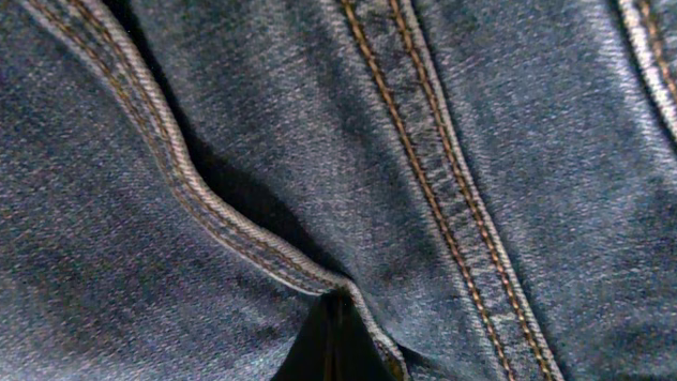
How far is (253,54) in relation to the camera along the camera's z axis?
0.08 m

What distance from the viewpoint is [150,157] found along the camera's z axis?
8.7cm

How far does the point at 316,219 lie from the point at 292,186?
1.1cm

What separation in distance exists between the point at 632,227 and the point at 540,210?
0.03 meters

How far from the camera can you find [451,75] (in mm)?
79

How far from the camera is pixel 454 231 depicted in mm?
89

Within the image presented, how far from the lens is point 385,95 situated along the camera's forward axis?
3.14 inches

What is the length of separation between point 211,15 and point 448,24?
0.172 ft

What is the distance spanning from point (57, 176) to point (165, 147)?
0.096ft

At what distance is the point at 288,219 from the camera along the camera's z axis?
93 millimetres

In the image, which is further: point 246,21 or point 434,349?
point 434,349

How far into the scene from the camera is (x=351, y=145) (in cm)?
8.5

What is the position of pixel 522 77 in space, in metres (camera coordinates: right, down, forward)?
(0.042, -0.026, 0.080)

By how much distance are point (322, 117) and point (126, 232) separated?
60 millimetres

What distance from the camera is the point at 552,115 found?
0.08 meters

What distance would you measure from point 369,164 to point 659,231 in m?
0.08

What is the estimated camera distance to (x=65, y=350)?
0.09 metres

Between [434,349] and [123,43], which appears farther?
[434,349]

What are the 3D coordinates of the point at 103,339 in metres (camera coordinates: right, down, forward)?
(-0.065, 0.041, 0.095)

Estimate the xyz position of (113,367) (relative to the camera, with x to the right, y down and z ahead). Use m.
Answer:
(-0.064, 0.050, 0.097)

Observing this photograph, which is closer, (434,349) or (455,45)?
(455,45)
